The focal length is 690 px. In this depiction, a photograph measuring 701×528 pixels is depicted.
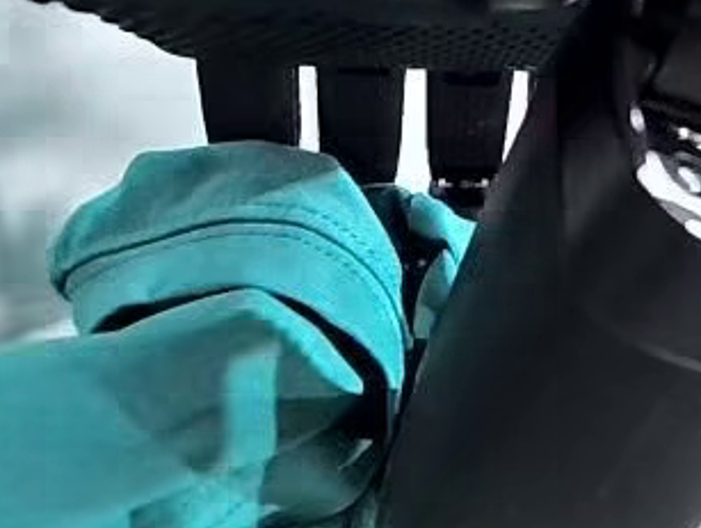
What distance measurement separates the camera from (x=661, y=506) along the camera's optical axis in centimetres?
7.9

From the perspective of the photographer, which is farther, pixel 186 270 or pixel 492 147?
pixel 492 147

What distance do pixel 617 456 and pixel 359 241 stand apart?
0.168 feet

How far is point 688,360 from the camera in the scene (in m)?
0.063

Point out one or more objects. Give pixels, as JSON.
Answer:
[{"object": "teal cloth", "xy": [138, 428]}]

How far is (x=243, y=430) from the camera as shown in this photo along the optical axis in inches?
4.29

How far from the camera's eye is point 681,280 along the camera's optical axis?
59mm

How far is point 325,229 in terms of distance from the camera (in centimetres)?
10.8

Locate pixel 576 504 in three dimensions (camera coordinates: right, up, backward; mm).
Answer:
(26, -28, -81)

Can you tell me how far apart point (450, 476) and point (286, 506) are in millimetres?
38

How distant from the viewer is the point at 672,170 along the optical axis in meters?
0.061

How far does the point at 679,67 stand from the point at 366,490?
0.082 metres

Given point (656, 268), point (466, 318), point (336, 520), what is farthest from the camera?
point (336, 520)

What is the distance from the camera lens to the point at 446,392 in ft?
0.286

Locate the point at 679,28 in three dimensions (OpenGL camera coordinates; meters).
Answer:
(0.031, 0.022, -0.061)

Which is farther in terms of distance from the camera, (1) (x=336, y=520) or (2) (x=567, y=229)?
(1) (x=336, y=520)

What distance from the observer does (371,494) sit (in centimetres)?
11.6
